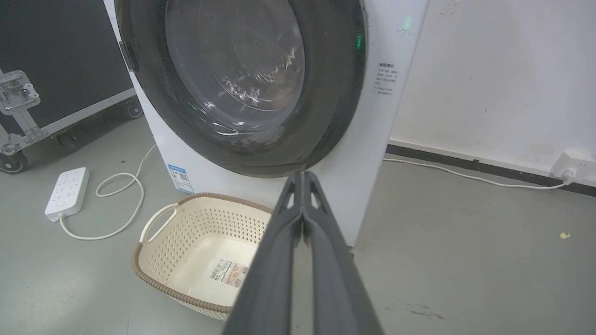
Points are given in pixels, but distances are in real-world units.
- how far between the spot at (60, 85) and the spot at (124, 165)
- The vector from the spot at (60, 85) to the spot at (124, 165) has a length of 15.8 inches.
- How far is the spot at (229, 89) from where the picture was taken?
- The camera is separated from the spot at (229, 89) by 20.0 inches.
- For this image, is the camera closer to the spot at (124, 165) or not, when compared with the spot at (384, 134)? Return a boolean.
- False
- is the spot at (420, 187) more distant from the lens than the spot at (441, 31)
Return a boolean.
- True
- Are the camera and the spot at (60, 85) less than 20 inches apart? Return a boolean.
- False
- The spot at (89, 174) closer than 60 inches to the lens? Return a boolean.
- True
